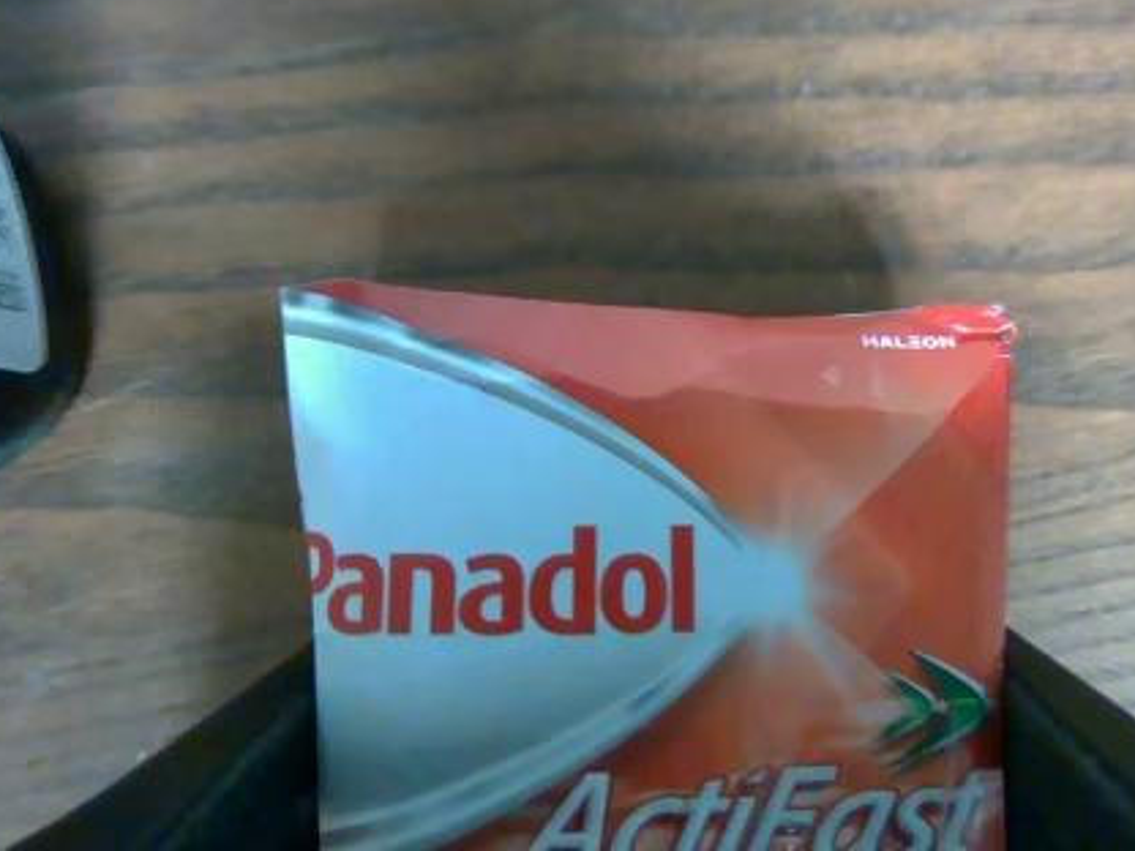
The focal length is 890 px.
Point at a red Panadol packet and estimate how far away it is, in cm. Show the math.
Location: (653, 508)
Opposite edges: (312, 564), (1002, 571)
Span in the image = √((1002 - 312)² + (571 - 564)²) = 690 px
Actual span ≈ 5.9 cm
Depth = focal length · actual span / span in the image = 890 · 5.9 / 690 = 7.6 cm
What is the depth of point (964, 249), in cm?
11.9
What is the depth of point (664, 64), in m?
0.12
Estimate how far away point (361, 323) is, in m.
0.08
